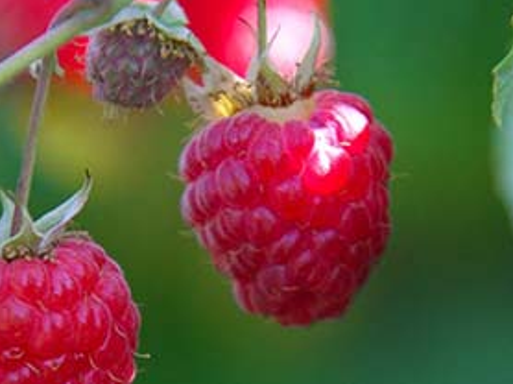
**Question:** Depth reading at the raspberry stem at (x=32, y=141), in inches? Round it. Spell it out.
**Answer:** twelve inches

**Question:** What distance is the green calyx at (x=4, y=237) from the camera at, in inches? Round it. Spell it out.
**Answer:** thirteen inches

**Question:** how far away is the red raspberry at (x=292, y=202) from the camera in this shot
Report lengths in inches. Round it. Spell it out.
**Answer:** thirteen inches

**Question:** Can you tell how far the spot at (x=106, y=309) is from the camera, in inches? Round it. Spell it out.
**Answer:** twelve inches

**Question:** Is the dark purple raspberry at (x=135, y=63) more than 20 inches from where the picture was taken? (yes/no)
**Answer:** no

**Question:** Between the red raspberry at (x=292, y=202) and the green calyx at (x=4, y=237), what's the distance, in inches? Round it. Spell it out.
**Answer:** one inch

